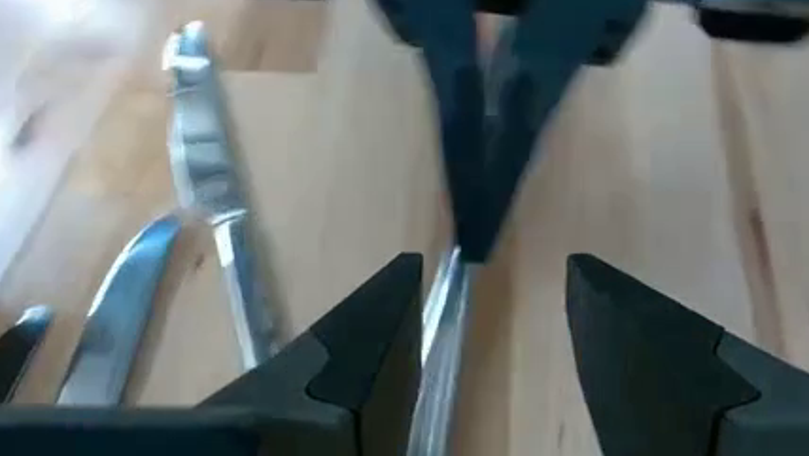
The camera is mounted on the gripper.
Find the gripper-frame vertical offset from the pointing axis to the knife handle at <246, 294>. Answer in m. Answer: 0.054 metres down.
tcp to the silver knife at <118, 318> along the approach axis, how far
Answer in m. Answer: About 0.077 metres.
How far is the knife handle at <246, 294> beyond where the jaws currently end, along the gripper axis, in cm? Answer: About 8.4 centimetres.
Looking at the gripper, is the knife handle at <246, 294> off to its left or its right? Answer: Left.
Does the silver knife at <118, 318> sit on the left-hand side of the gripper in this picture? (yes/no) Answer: Yes.
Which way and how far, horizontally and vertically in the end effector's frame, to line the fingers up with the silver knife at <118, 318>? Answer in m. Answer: 0.119 metres left, 0.059 metres down.
